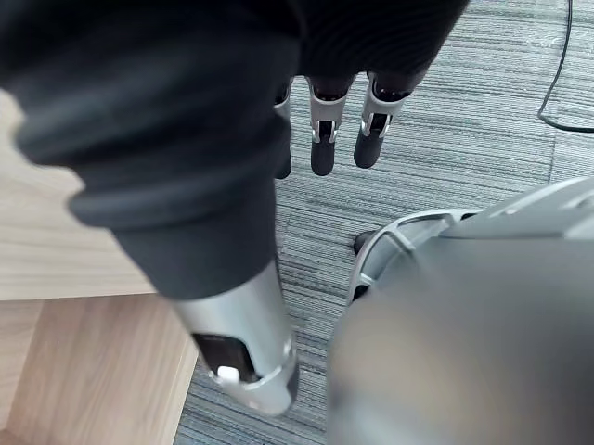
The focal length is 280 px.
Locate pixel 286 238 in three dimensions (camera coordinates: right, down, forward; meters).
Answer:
(-0.004, 0.010, 0.602)

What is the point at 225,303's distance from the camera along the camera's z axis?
0.209ft

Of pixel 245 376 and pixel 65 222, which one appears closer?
pixel 245 376

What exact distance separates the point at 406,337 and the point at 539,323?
0.054 m

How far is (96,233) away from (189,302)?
284 millimetres

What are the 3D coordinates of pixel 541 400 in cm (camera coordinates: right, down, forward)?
(8.6, 5.7, 9.3)

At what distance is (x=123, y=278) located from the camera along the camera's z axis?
1.090 ft

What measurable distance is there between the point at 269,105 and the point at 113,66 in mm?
27

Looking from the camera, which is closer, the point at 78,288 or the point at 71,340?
the point at 78,288

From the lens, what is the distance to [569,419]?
8.5 centimetres

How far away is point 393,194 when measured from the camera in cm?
57.2

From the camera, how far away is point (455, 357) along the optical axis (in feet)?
0.396

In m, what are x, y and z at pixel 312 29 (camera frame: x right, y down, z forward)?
(0.005, -0.044, 0.061)

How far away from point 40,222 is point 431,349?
11.79 inches

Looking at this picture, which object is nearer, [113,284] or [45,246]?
[45,246]

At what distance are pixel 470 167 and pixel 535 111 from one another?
16.7 cm

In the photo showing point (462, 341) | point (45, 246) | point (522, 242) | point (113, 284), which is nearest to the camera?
point (462, 341)

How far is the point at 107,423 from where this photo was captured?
0.539m

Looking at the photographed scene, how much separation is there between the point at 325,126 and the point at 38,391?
0.785 m

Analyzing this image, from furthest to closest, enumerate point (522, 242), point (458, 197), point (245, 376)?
1. point (458, 197)
2. point (522, 242)
3. point (245, 376)

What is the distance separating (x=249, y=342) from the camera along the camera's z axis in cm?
6.9

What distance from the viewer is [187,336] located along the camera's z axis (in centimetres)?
54.5

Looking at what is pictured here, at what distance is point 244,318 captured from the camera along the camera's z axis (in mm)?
67
